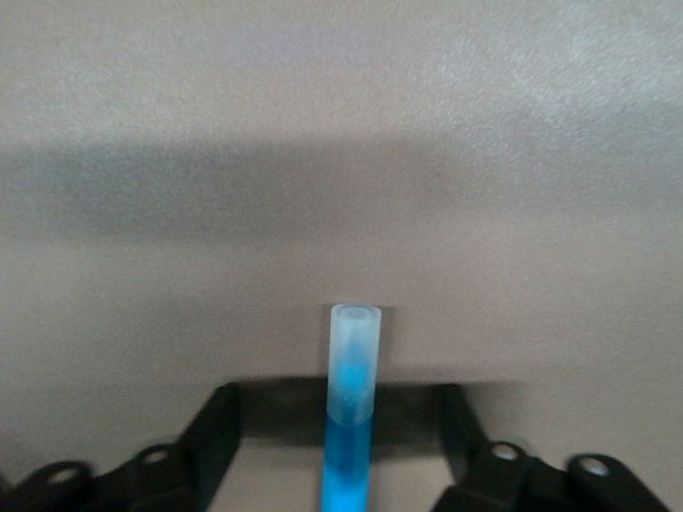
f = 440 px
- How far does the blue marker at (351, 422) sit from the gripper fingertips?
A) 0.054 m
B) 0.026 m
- B) 0.026 m
